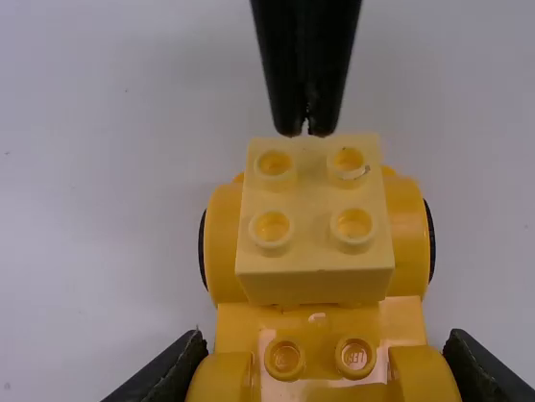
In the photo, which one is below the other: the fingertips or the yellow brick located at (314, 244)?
the fingertips

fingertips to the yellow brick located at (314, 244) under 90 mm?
yes

